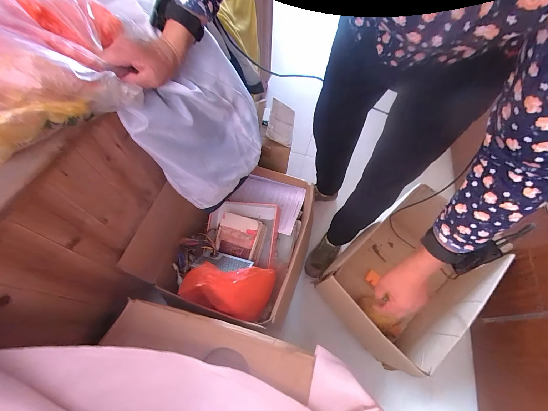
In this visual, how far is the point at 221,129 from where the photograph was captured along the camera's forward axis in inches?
22.07

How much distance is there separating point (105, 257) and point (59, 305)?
0.102 metres

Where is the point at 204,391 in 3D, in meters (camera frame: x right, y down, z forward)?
(-0.123, 0.332, 0.427)

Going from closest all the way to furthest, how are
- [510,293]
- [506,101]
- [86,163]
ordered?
[506,101] < [86,163] < [510,293]

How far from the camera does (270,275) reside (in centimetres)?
67.1

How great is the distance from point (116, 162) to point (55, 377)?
1.106 ft

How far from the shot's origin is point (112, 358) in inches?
14.60

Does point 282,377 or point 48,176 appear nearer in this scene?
point 48,176

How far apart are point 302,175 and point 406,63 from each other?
0.861m

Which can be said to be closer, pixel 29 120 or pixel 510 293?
pixel 29 120

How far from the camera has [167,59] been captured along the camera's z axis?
1.293ft

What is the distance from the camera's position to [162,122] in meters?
0.428

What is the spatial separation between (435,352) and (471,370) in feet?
1.148

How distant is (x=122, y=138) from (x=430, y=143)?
627mm

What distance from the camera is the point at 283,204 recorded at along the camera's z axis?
2.918 ft

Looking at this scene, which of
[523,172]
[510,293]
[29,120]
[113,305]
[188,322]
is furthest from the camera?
[510,293]

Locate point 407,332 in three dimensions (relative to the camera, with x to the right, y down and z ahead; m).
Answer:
(0.449, 0.427, 0.803)

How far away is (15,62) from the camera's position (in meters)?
0.270

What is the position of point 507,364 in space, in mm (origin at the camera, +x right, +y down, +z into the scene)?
(654, 445, 670)

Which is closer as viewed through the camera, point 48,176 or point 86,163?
point 48,176

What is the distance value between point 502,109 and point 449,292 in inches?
29.41

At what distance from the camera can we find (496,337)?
739mm

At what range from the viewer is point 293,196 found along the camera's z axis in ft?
2.928
